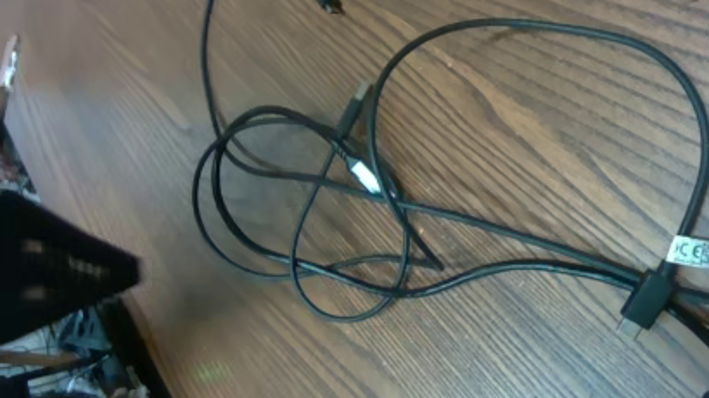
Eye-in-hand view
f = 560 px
the spot at [678, 73] vs the spot at [453, 182] nearer	the spot at [678, 73]
the spot at [545, 260] distance from the spot at [132, 25]	18 inches
the spot at [177, 16] z-depth	19 inches
the spot at [132, 25] vs the spot at [685, 194] closest	the spot at [685, 194]
camera depth of the spot at [523, 44]	10 inches
the spot at [523, 44] ↔ the spot at [685, 194] distance	4 inches
